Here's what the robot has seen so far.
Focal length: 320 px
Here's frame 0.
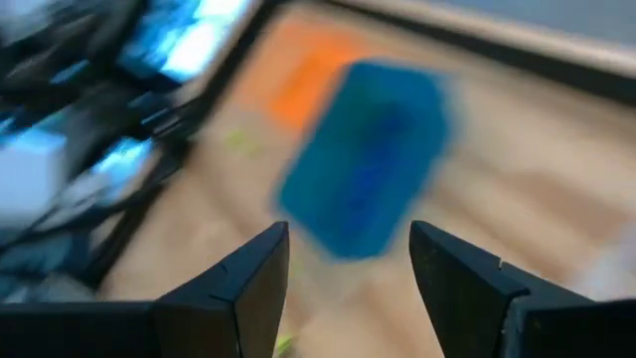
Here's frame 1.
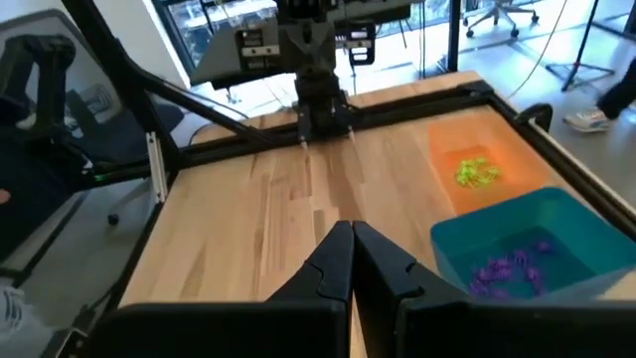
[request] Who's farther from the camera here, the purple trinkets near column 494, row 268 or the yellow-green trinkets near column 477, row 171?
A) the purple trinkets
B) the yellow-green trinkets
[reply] B) the yellow-green trinkets
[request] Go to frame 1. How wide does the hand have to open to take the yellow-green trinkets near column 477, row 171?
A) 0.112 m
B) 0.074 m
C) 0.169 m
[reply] B) 0.074 m
